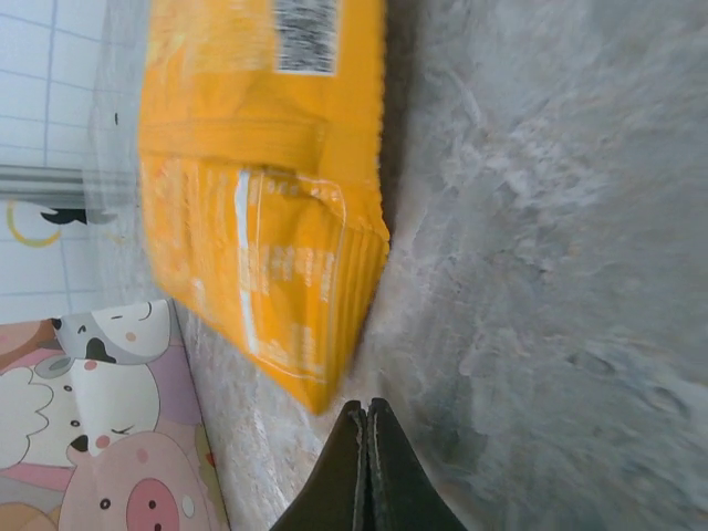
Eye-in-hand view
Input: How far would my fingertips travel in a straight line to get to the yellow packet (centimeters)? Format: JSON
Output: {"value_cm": 7.2}
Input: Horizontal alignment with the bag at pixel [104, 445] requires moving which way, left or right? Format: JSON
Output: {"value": "left"}
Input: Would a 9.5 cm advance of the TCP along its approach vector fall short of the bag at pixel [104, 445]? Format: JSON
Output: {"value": false}
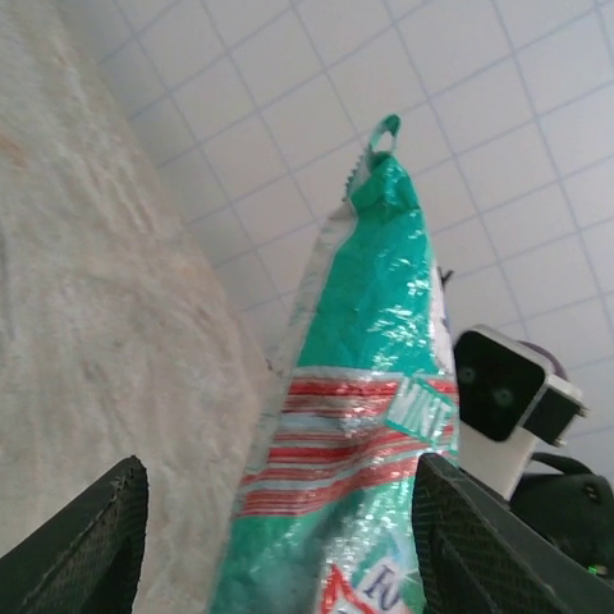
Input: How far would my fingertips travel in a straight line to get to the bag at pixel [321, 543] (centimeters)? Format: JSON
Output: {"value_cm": 1.4}
